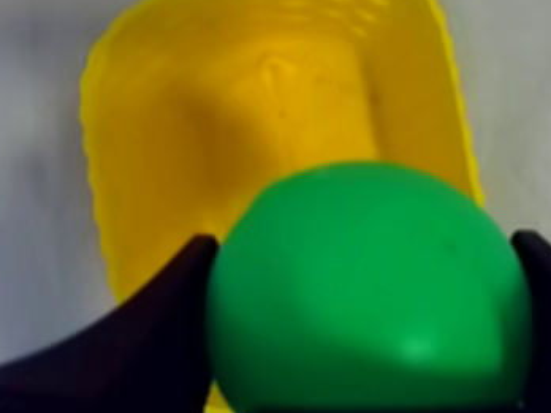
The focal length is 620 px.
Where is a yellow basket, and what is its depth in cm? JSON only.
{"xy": [271, 71], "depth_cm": 39.5}
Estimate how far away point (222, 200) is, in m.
0.394
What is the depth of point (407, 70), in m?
0.348
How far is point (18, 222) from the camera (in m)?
0.407
